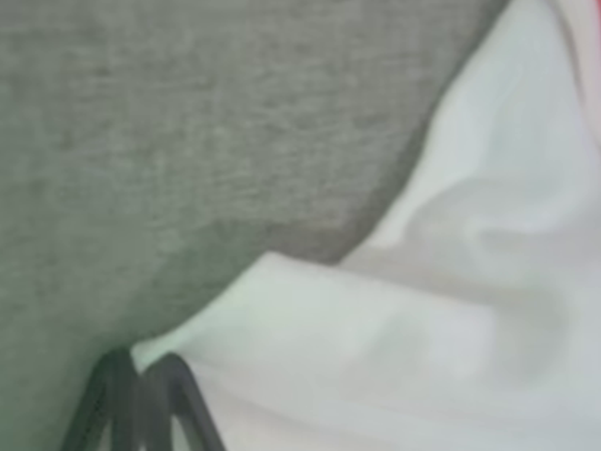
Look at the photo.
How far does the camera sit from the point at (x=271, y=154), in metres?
Approximately 0.100 metres.

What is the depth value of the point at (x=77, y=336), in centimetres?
I'd estimate 9.0 centimetres.

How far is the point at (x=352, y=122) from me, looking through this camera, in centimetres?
That's 10.8 centimetres.

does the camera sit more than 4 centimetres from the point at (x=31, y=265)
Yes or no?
Yes

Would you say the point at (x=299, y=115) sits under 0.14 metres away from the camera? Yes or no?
Yes

